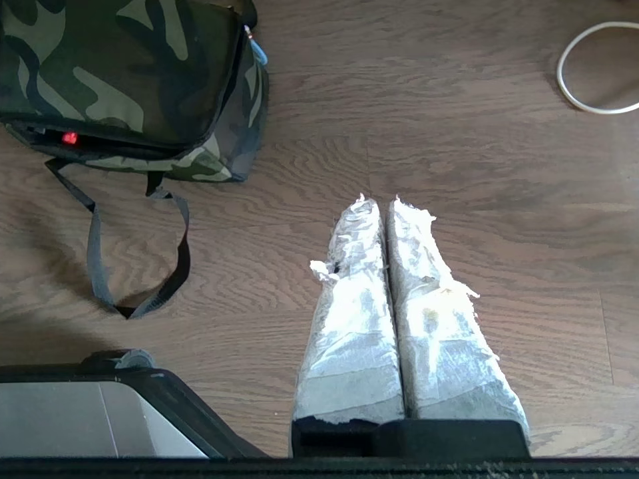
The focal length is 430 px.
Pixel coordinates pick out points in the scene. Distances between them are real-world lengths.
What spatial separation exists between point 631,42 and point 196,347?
802 mm

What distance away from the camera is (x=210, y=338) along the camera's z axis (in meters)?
0.644

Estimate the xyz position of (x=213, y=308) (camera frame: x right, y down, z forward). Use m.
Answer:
(-0.156, 0.102, 0.651)

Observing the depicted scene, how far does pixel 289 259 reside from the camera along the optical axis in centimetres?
64.8

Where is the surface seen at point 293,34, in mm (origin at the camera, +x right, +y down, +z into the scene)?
(-41, -334, 707)

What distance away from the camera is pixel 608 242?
0.591 metres

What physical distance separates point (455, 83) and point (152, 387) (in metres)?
0.584

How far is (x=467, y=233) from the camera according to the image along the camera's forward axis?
24.39 inches

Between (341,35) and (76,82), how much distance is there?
1.278 ft

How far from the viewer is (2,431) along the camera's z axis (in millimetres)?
398

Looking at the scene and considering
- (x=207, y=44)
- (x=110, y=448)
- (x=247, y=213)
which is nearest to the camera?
(x=110, y=448)

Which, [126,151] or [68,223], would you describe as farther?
[68,223]

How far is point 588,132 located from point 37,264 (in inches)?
34.13

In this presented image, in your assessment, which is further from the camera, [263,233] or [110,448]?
[263,233]

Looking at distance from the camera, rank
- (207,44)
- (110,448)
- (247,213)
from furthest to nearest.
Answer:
(247,213)
(207,44)
(110,448)

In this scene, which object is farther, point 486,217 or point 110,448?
point 486,217

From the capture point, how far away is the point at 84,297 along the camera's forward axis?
0.679 m

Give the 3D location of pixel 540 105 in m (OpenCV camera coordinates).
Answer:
(0.336, -0.204, 0.636)

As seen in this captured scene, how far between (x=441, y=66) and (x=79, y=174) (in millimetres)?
601

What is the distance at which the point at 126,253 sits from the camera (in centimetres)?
68.2

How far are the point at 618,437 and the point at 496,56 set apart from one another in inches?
22.70

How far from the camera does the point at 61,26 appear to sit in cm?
54.6

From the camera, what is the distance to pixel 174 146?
1.719 feet
